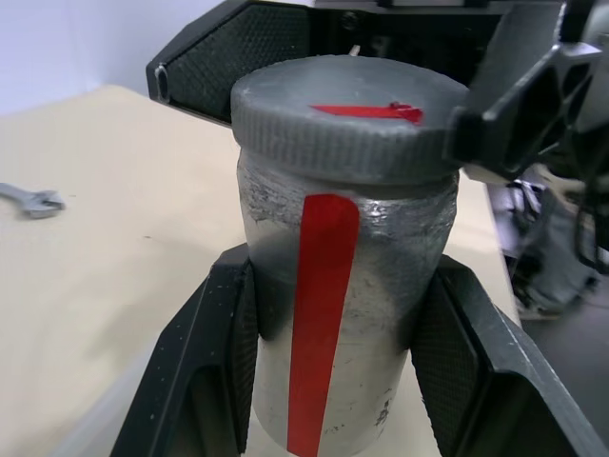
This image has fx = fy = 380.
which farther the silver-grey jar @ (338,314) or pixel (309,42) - Pixel (309,42)
